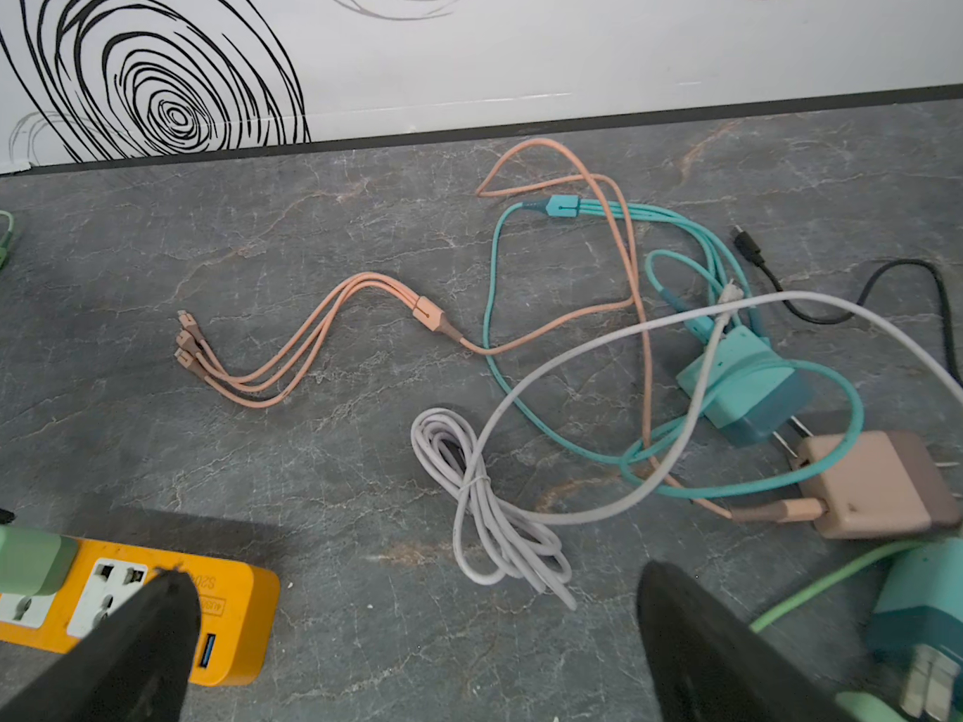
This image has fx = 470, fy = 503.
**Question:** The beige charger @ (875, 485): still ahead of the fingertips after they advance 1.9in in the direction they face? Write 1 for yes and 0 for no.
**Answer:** 1

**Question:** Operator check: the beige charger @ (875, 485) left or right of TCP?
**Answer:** right

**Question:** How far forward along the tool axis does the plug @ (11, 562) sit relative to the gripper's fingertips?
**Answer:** approximately 9.2cm

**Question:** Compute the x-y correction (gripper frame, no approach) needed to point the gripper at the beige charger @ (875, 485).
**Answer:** right 20.5cm / down 6.8cm

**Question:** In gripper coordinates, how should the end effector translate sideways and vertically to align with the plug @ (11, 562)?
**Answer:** left 19.1cm / down 11.1cm

